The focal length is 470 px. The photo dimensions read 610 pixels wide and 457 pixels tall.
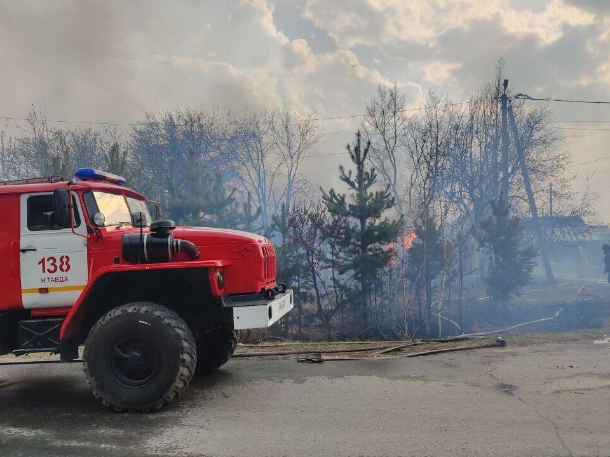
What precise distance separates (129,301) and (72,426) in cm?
142

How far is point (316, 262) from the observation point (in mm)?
18479

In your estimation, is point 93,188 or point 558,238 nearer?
point 93,188

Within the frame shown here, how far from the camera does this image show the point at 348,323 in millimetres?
18066

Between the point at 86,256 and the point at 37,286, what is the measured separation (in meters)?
0.66

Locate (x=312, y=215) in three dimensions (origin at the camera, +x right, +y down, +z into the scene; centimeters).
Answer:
(32, -51, 1837)

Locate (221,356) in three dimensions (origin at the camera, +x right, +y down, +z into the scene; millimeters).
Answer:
(-1156, 1776, 6483)

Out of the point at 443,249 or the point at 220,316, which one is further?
the point at 443,249

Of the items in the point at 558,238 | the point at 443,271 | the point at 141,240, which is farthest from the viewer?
the point at 558,238

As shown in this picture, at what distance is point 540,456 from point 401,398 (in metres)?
1.69

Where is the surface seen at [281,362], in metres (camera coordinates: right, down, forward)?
(-0.35, 2.04, 7.09)

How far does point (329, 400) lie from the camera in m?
5.07

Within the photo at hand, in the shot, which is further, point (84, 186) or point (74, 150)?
point (74, 150)

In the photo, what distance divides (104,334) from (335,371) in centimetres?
303

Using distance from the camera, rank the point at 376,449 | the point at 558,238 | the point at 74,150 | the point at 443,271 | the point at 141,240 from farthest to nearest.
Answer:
1. the point at 74,150
2. the point at 558,238
3. the point at 443,271
4. the point at 141,240
5. the point at 376,449

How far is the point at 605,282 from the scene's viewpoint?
92.8 ft

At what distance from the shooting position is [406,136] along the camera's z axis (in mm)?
31972

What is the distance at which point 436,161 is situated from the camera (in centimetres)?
1794

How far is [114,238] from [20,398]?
2.27m

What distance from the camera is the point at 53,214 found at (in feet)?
17.7

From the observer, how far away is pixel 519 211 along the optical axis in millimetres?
30420

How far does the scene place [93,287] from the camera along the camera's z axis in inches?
196

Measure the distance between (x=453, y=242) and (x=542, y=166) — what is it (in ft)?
61.3
